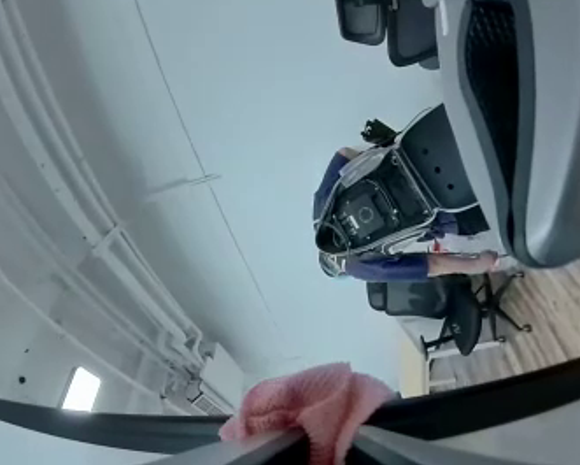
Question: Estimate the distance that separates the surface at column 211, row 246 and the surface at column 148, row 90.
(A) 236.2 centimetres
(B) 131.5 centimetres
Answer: B

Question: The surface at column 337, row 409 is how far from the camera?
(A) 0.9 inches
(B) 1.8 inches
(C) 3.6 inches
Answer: C

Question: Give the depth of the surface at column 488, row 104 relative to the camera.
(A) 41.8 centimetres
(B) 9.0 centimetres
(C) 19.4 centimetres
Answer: B

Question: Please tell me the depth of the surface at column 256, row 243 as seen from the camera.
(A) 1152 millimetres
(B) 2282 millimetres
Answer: B

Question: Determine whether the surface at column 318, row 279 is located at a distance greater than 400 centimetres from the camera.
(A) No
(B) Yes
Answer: A

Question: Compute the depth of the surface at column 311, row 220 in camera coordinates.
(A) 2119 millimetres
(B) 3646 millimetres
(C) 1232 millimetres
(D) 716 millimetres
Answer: A

